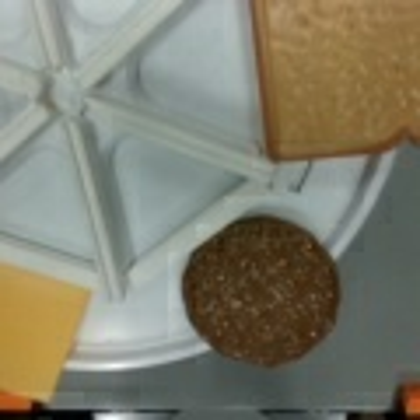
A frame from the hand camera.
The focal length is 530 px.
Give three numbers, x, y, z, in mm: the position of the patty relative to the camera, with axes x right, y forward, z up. (17, 246, -31)
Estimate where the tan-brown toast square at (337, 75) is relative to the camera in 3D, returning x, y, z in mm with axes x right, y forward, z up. (42, 202, 57)
